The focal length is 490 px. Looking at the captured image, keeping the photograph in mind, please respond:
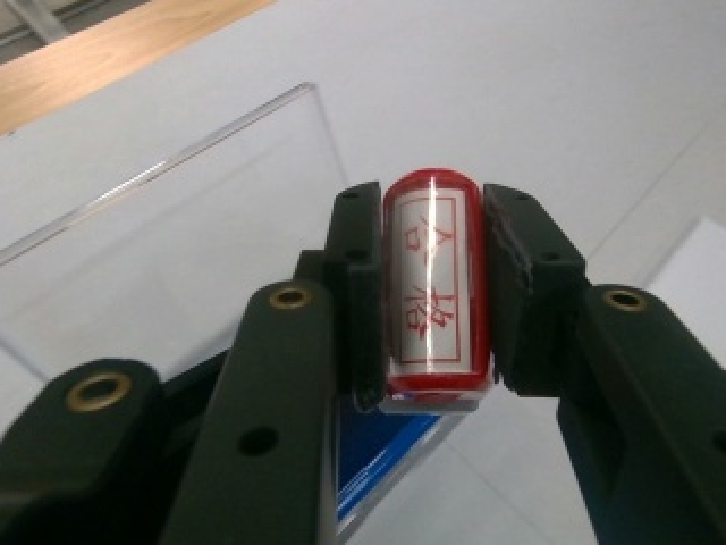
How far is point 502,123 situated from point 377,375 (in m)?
0.263

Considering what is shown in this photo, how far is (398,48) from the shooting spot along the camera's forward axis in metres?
0.350

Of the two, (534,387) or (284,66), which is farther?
(284,66)

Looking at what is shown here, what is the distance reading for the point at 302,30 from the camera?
36.0cm

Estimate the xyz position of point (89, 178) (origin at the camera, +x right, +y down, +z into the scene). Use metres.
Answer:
(-0.155, -0.053, 0.290)

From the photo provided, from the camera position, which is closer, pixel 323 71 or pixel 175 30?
pixel 323 71

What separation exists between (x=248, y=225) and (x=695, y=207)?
0.256 meters

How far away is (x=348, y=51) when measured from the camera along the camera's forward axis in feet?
1.143

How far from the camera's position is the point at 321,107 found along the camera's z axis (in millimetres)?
318

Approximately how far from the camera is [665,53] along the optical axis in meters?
0.350

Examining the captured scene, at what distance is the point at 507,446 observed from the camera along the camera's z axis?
0.684ft

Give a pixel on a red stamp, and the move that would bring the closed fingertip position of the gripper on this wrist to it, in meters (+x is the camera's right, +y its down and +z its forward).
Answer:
(434, 282), offset (0.002, 0.007, -0.007)

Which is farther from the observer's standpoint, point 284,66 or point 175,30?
point 175,30

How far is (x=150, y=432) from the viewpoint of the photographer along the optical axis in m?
0.063

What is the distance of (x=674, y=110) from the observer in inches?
12.47

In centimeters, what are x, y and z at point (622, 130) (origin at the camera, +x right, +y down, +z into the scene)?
(16.8, -9.2, 30.7)

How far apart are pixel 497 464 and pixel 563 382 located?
13.7 centimetres

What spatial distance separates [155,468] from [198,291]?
0.637ft
